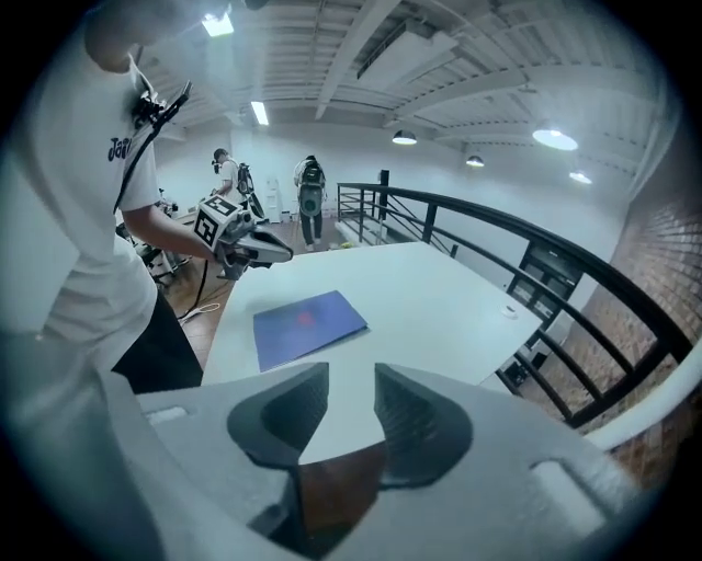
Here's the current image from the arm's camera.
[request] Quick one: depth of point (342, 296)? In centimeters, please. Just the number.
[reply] 40.2
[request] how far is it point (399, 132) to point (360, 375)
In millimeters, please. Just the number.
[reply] 4106
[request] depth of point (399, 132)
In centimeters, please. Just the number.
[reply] 264.3
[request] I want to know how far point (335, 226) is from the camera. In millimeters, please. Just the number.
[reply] 3623
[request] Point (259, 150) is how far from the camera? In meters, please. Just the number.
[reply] 3.140
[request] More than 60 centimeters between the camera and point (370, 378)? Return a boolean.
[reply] false
